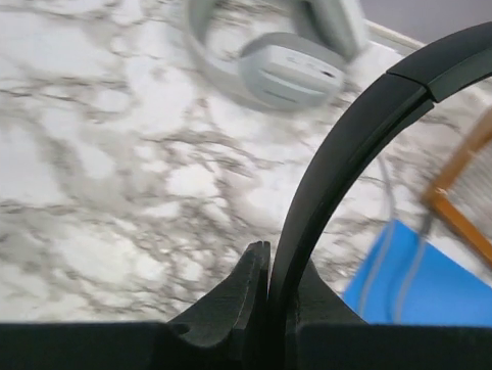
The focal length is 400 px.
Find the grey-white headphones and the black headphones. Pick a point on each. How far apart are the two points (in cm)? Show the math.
Grey-white headphones: at (285, 70), depth: about 40.2 cm
Black headphones: at (482, 51), depth: about 7.8 cm
Offset across the image: about 11.4 cm
Depth offset = 40.2 - 7.8 = 32.4 cm
Distance = sqrt(offset across the image^2 + depth offset^2) = sqrt(11.4^2 + 32.4^2) = 34.3 cm
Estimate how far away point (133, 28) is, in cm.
46.1
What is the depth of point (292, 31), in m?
0.51
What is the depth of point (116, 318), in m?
0.41
